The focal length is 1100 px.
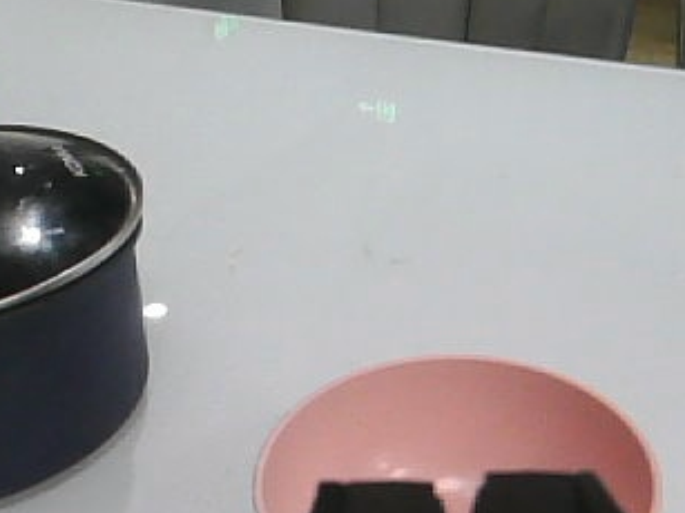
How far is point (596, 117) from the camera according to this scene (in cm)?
80.9

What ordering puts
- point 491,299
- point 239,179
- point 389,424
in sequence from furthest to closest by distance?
point 239,179 > point 491,299 > point 389,424

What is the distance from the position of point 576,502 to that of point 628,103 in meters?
0.759

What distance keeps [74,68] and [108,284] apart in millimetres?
521

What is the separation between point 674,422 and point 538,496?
39.0 cm

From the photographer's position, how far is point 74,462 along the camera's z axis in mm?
467

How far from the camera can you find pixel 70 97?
868mm

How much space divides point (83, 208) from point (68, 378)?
3.00 inches

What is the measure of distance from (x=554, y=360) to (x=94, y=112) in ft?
1.479

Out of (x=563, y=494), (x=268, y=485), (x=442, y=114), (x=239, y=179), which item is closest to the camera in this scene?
(x=563, y=494)

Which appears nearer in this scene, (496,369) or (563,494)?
(563,494)

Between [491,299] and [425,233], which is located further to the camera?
[425,233]

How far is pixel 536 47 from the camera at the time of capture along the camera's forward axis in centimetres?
141.5

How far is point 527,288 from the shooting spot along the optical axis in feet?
1.926

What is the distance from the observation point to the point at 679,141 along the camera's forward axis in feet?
2.502

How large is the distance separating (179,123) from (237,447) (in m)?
0.390

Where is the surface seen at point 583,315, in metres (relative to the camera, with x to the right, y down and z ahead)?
(0.125, 0.031, 0.562)

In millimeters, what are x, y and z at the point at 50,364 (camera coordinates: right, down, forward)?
(-112, 42, 436)

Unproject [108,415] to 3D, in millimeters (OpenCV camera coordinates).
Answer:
(-98, 67, 472)

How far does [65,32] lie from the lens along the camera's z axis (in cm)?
101.3

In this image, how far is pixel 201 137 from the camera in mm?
792

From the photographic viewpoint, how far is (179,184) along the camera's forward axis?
71.9 cm

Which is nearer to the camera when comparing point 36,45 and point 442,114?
point 442,114
